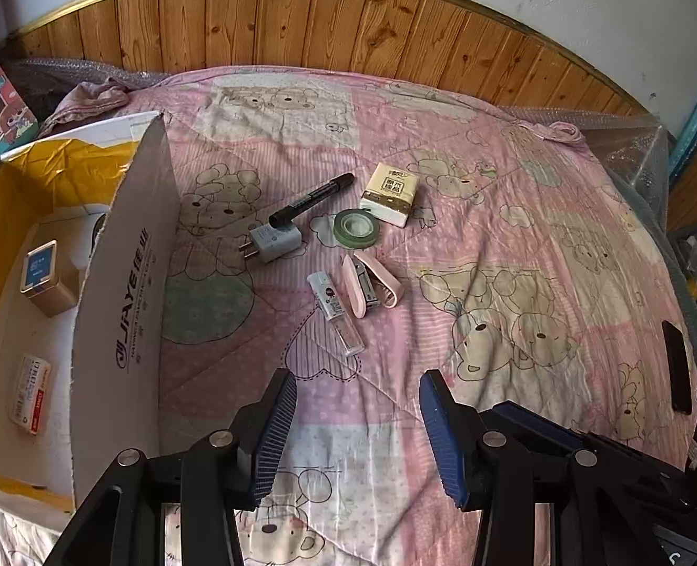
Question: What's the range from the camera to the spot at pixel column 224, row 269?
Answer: 28.6 cm.

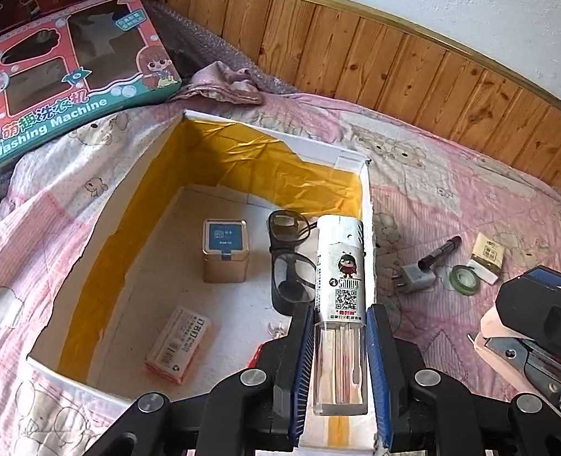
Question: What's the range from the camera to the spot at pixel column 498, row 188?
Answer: 62.0 cm.

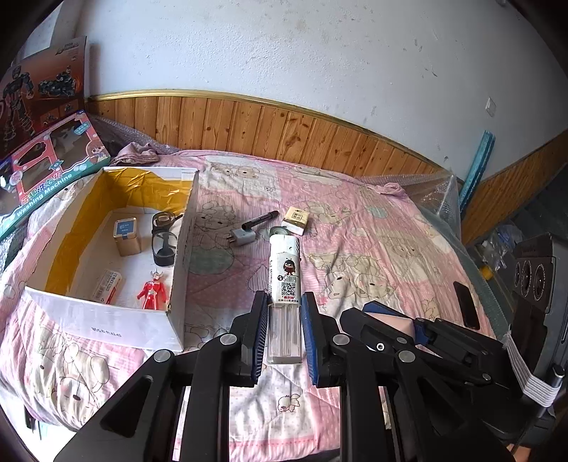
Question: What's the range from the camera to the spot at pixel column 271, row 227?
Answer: 49.4 cm.

